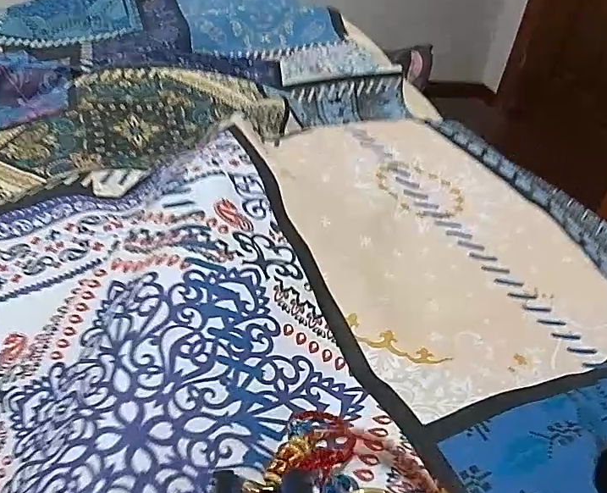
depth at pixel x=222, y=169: 0.225 m
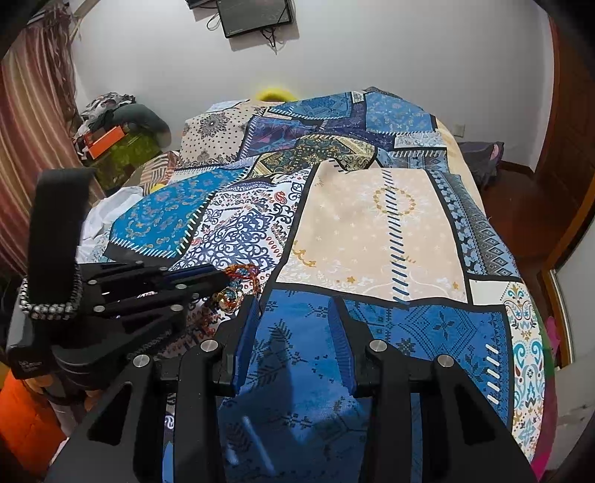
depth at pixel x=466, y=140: 1.195 m
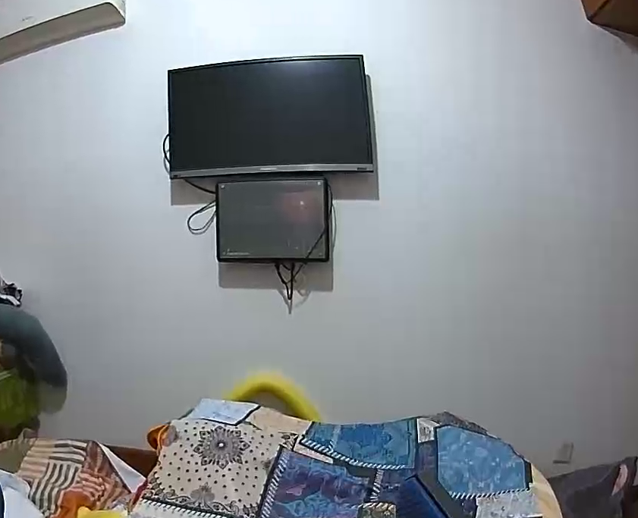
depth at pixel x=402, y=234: 1.692 m
